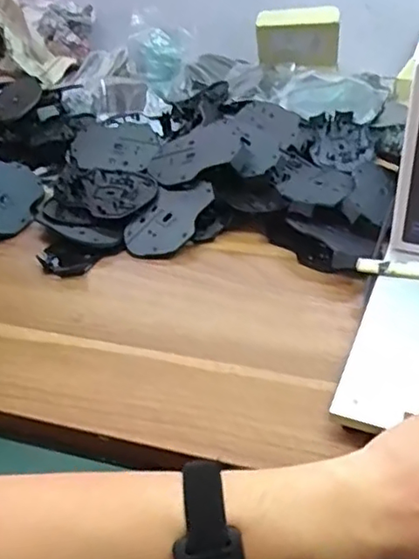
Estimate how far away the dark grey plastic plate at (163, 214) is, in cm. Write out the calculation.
Edges: (202, 181), (137, 256)
Physical size ≈ 10.7 cm
Apparent size = √((202 - 137)² + (256 - 181)²) = 99 px
Focal length ≈ 600 px
Depth = focal length · physical size / apparent size = 600 · 10.7 / 99 = 64.8 cm
